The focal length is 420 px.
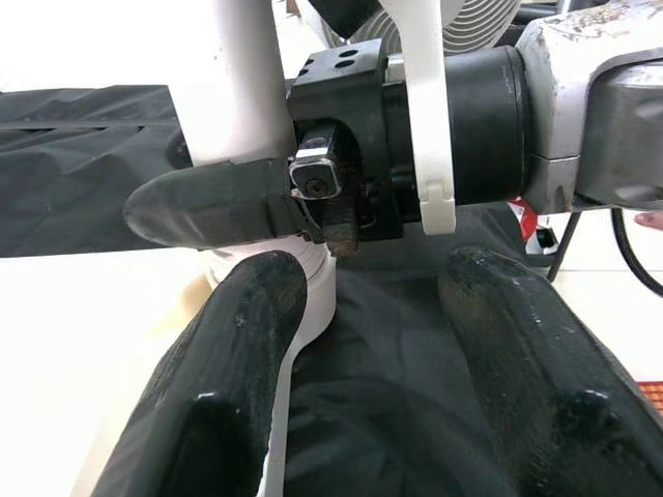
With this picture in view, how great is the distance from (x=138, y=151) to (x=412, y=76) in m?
0.272

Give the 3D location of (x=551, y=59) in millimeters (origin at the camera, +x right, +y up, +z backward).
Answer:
(51, 44, -98)

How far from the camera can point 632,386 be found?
0.056 m

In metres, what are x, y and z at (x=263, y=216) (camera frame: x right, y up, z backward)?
(-0.021, 0.009, -0.122)

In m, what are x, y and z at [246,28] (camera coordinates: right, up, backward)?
(-0.025, 0.060, -0.115)

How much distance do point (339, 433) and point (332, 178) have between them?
9.4 centimetres

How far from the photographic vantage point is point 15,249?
0.242 meters

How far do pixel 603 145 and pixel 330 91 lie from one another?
0.069 m

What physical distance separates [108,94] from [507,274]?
45.7 centimetres

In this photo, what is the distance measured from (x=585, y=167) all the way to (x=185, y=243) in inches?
4.65

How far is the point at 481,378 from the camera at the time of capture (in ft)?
0.263

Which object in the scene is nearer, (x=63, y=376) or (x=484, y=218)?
(x=63, y=376)

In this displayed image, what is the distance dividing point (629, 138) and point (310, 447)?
13.2 centimetres

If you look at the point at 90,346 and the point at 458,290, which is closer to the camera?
the point at 458,290

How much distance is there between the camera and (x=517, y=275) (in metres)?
0.074

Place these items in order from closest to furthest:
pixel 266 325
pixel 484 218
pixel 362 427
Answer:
pixel 266 325, pixel 362 427, pixel 484 218

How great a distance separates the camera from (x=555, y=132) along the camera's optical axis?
10.3cm

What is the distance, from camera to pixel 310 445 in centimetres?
14.8

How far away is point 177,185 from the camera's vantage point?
0.128m

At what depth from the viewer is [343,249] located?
120 millimetres

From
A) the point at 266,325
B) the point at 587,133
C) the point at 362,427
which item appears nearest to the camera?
the point at 266,325

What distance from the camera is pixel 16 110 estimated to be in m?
0.403

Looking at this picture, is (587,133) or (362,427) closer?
(587,133)
